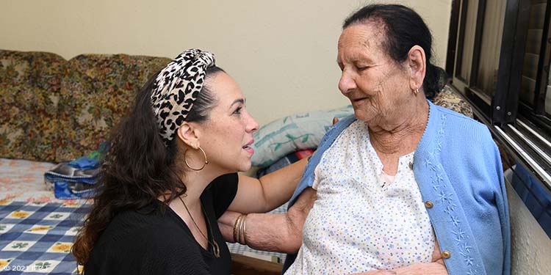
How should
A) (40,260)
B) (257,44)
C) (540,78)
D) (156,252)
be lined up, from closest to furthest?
(156,252), (540,78), (40,260), (257,44)

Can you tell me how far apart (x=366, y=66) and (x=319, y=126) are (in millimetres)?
1514

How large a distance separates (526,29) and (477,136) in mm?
541

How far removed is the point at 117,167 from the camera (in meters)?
1.41

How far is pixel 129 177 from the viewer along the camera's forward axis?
54.6 inches

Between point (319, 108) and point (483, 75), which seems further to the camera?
point (319, 108)

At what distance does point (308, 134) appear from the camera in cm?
293

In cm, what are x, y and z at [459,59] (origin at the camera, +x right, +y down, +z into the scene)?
(98, -42, 296)

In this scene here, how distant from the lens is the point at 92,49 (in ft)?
11.8

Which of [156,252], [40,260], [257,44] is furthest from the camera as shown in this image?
[257,44]

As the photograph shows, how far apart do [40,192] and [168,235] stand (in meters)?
1.84

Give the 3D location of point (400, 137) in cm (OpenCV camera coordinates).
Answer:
(34, 0, 149)

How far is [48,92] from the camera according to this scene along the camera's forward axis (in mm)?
3340

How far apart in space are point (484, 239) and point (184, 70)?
849mm

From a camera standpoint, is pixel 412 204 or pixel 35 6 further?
pixel 35 6

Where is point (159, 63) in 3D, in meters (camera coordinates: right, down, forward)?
(-0.69, -0.44, 3.27)

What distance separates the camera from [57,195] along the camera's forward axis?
282 cm

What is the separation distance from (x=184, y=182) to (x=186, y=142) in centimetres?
12

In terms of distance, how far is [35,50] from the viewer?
3650 millimetres

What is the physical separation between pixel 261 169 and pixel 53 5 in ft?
5.83

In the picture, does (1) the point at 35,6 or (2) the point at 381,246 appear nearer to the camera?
(2) the point at 381,246

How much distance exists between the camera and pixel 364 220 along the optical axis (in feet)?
4.66

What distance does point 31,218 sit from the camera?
8.26 ft
